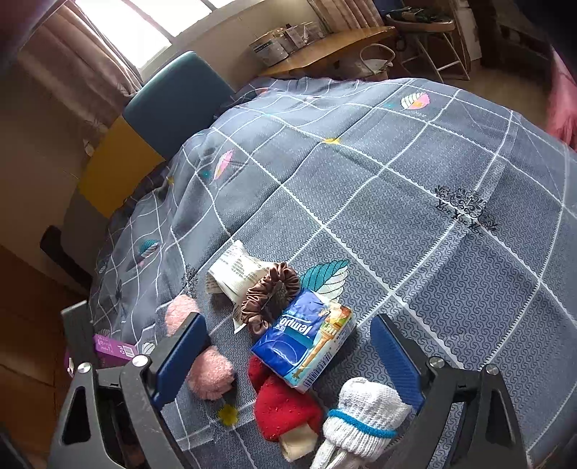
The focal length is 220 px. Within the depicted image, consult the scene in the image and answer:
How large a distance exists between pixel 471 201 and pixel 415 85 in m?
0.290

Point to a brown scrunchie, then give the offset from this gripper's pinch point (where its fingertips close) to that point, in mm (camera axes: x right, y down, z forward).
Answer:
(267, 292), offset (-20, 2, 77)

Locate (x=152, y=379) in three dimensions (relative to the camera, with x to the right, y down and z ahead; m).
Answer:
(-0.051, 0.048, 0.063)

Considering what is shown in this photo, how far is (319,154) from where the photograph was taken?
0.290m

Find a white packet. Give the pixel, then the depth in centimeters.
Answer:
(237, 274), 22.6 centimeters

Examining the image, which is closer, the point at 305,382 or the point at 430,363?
the point at 430,363

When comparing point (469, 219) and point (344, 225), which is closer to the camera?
point (469, 219)

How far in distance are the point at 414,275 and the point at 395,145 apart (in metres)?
0.177

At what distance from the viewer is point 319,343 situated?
6.09 inches

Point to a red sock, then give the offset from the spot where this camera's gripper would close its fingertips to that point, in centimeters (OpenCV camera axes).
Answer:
[284, 407], offset (-0.3, 8.6, 1.5)

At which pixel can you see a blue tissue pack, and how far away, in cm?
(307,342), 15.7 cm

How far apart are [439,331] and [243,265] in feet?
0.645

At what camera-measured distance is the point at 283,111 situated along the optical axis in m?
0.438

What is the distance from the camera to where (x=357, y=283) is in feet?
0.642

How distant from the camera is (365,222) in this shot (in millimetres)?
219

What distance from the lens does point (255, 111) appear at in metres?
0.461

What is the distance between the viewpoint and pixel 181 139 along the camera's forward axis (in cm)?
71.0

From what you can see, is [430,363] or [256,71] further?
[256,71]

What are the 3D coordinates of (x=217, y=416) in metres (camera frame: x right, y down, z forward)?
(-0.081, 0.191, 0.197)

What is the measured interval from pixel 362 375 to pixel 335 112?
402mm

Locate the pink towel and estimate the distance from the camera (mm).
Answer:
[209, 371], 194 mm

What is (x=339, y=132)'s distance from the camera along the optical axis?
30.2 cm
